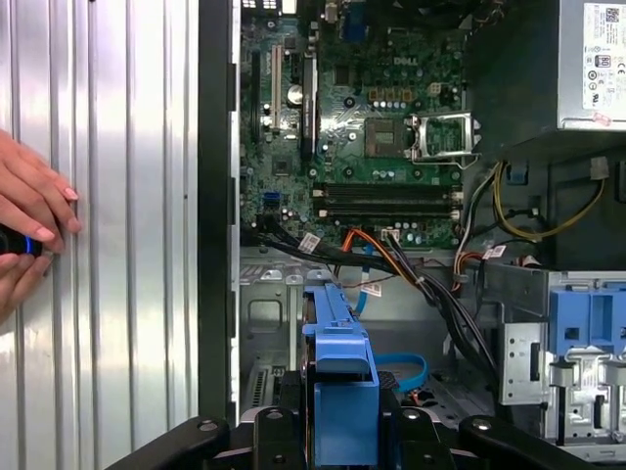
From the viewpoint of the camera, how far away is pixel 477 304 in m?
0.36

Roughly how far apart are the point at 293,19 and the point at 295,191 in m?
0.18

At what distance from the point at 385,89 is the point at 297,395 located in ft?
1.21

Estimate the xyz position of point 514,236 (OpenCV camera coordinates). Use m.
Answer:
(0.229, -0.003, 0.434)

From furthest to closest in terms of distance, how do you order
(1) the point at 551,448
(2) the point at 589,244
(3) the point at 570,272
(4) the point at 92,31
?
(4) the point at 92,31
(2) the point at 589,244
(3) the point at 570,272
(1) the point at 551,448

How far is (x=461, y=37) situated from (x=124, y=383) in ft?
1.74

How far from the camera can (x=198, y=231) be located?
0.26m

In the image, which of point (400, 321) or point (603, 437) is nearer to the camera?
point (603, 437)

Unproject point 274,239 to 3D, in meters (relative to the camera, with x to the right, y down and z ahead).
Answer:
(-0.034, 0.000, 0.367)

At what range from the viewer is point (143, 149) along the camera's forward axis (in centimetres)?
42.3

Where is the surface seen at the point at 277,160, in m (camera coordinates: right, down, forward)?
(-0.035, -0.084, 0.413)

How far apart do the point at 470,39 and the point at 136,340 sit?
0.49m

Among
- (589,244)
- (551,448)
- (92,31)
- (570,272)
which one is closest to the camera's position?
(551,448)

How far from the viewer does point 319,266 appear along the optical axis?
0.36m

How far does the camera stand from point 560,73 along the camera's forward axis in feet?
0.94

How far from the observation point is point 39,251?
1.302 feet

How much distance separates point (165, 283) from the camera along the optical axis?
1.403 ft

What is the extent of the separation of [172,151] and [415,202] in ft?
0.88

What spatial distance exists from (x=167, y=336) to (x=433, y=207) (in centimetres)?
32.4

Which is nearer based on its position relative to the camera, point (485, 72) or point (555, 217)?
point (485, 72)

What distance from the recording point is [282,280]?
27.9cm

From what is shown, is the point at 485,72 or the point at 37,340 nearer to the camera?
the point at 485,72

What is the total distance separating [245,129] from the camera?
1.345ft
